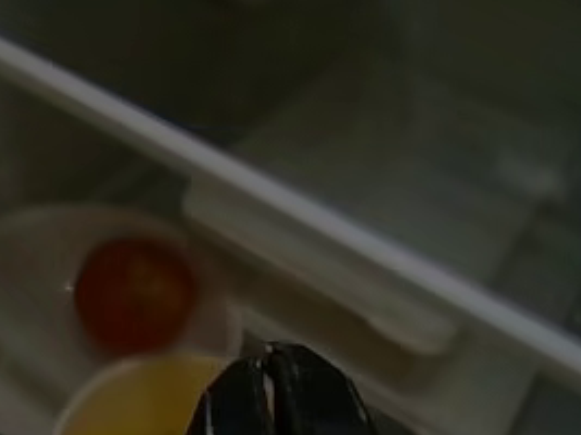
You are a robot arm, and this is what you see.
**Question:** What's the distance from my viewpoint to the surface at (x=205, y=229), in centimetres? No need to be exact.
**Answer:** roughly 40 centimetres

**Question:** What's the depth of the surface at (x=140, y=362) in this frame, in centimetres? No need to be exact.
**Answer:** roughly 33 centimetres

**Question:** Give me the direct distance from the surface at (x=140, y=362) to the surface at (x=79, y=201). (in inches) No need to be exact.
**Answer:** roughly 6 inches

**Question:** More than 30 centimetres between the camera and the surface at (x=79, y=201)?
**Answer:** yep

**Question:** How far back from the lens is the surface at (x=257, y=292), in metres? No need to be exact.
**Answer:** roughly 0.42 metres

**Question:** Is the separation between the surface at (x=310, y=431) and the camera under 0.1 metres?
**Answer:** yep

